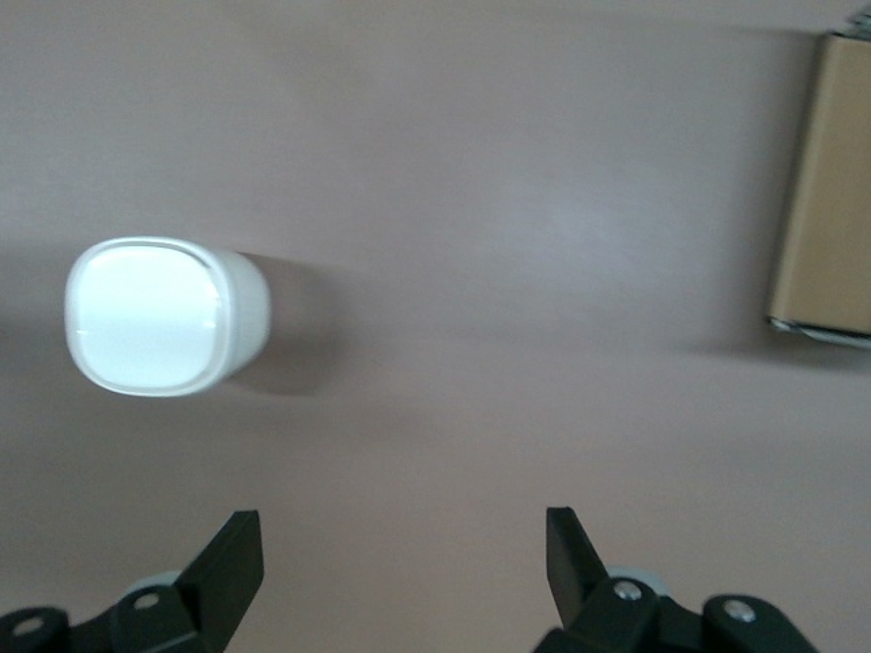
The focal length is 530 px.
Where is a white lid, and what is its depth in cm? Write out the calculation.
Pixel: (146, 320)
Edges: (67, 316), (225, 316)
Span in pixels = 225 - 67 = 158 px
Actual span: about 12.7 cm
Distance from the camera = focal length * actual span / span in pixels = 530 * 12.7 / 158 = 42.6 cm
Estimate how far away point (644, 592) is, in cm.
9.5
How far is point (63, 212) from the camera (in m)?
0.54
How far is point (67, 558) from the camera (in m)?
0.58
